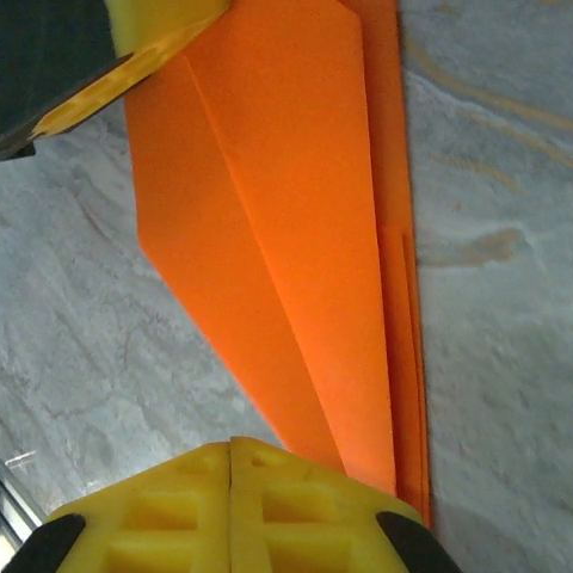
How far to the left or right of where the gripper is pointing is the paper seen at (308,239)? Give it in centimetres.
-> 2.0 centimetres right
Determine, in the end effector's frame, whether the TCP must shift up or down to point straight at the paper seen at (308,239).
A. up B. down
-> A
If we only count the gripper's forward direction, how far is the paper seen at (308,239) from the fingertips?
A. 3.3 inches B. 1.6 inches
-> B
